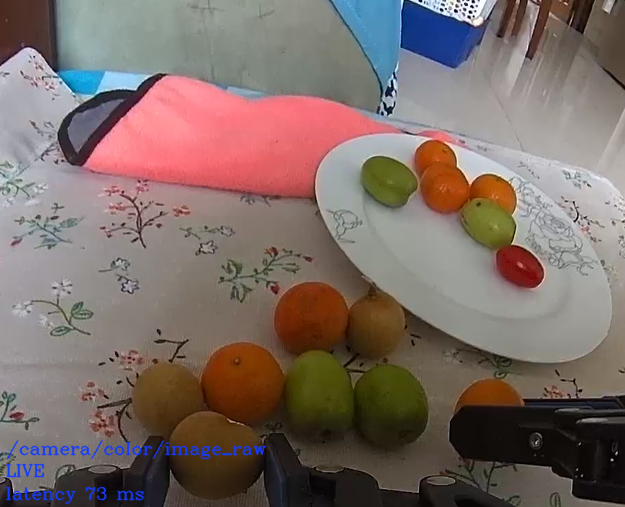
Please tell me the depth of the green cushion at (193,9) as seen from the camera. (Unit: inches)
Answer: The range from the camera to the green cushion at (193,9) is 16.3 inches.
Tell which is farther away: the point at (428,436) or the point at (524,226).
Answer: For the point at (428,436) versus the point at (524,226), the deeper object is the point at (524,226).
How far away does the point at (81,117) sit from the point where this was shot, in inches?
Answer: The depth of the point at (81,117) is 13.6 inches.
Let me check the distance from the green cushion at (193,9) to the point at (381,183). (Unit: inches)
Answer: The straight-line distance between the green cushion at (193,9) and the point at (381,183) is 9.9 inches.
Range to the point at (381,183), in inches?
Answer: The point at (381,183) appears at a camera distance of 12.0 inches.
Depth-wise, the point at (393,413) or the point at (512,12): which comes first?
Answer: Weighing the point at (393,413) against the point at (512,12) for camera distance, the nearer is the point at (393,413).
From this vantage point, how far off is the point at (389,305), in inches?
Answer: The distance from the camera to the point at (389,305) is 8.9 inches.
